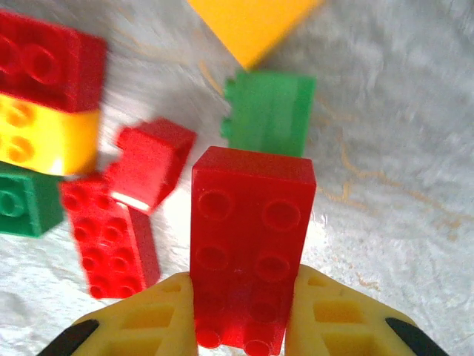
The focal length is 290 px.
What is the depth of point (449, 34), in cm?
11.0
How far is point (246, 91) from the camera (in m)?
0.105
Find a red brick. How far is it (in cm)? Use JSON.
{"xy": [249, 215], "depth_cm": 7.5}
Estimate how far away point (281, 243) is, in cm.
7.7
